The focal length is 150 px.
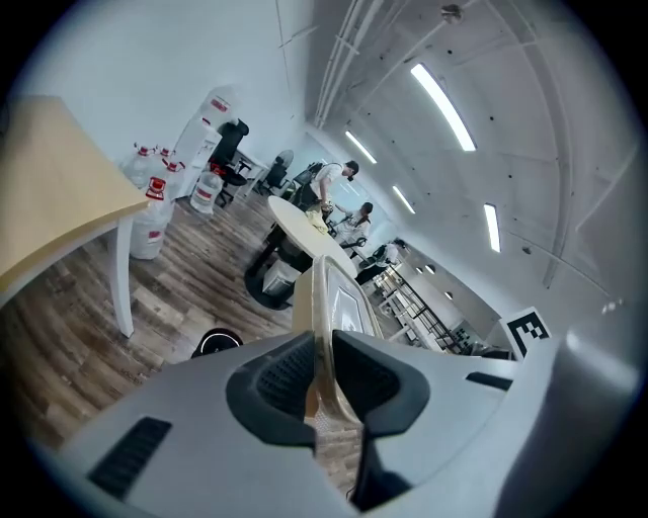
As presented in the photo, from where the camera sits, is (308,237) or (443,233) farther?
(443,233)

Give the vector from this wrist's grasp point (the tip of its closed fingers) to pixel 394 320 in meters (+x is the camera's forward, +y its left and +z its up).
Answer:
(4.096, -2.100, -1.852)

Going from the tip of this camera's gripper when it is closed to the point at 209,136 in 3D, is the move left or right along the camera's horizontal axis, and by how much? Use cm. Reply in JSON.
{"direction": "left", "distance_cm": 122.3}

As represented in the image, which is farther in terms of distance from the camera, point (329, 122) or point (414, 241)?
point (414, 241)

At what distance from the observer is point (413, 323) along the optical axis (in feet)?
5.731

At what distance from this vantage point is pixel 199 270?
1.088m

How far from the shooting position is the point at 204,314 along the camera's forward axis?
2.866 ft

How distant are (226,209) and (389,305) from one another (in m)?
4.996

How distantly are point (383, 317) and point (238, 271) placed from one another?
140.47 inches

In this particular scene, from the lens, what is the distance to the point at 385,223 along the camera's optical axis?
19.016 ft

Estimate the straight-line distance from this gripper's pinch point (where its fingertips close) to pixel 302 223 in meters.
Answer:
1.255

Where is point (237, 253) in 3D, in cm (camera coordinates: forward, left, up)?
(163.0, 97.8, 3.5)

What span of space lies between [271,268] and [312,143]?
518.6 cm

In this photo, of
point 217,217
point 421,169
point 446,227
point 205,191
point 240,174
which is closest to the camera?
point 205,191

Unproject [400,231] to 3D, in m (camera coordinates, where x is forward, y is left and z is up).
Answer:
(5.846, -3.096, 1.027)

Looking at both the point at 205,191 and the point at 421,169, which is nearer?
the point at 205,191

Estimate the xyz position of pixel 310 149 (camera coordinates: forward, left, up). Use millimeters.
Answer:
(4815, 468, 3786)

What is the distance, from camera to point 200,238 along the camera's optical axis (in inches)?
52.57

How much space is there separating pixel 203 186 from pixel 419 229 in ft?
21.375

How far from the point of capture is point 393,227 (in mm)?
5830

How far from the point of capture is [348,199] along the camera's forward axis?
5559 millimetres

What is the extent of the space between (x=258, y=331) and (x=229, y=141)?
2572mm

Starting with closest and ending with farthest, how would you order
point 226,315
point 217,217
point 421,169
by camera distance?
point 226,315 < point 217,217 < point 421,169

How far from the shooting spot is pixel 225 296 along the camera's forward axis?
1.113 meters

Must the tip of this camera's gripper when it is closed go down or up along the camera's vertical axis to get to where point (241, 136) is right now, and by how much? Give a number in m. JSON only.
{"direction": "up", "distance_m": 1.967}

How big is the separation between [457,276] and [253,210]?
569.5 centimetres

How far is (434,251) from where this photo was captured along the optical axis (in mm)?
4714
